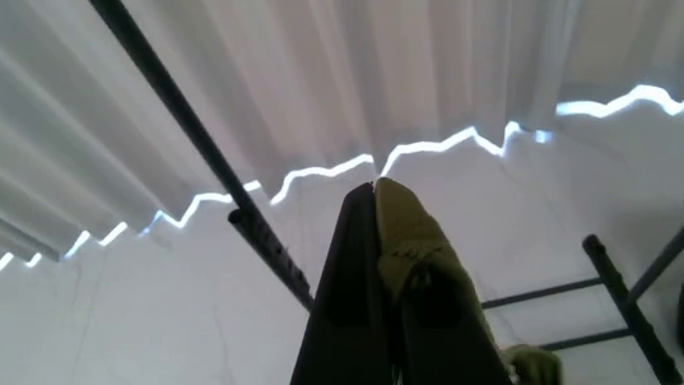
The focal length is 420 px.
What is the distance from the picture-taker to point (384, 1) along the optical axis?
109.1 cm

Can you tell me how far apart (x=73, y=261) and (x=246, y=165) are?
2.731 feet

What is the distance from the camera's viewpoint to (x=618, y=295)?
1.07 meters

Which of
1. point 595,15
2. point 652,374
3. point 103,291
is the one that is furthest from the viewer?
point 103,291

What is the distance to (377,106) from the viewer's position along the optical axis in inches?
52.98

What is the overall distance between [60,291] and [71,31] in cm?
101.2

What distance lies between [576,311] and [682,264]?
28.7cm

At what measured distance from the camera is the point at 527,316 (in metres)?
1.12

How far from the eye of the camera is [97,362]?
4.391 feet

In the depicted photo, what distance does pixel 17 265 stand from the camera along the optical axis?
1656mm

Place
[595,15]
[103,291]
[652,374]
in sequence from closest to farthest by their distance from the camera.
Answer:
[652,374]
[595,15]
[103,291]

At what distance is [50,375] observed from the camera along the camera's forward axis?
135.2 cm

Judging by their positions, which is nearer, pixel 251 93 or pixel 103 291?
pixel 251 93

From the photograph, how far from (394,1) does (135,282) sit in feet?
4.17

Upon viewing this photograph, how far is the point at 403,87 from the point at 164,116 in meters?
0.74

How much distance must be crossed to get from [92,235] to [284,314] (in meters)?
0.90

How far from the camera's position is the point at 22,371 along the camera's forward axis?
4.537ft

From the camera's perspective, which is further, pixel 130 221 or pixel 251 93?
pixel 130 221

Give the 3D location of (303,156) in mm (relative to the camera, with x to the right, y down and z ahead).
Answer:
(-136, -130, 1505)

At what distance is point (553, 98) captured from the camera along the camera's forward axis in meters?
1.33

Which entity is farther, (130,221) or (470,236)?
(130,221)

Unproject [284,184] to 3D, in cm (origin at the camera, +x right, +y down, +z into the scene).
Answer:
(-21.4, -3.0, 156.8)

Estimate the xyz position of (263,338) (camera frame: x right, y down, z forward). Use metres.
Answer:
(-0.242, 0.452, 1.257)
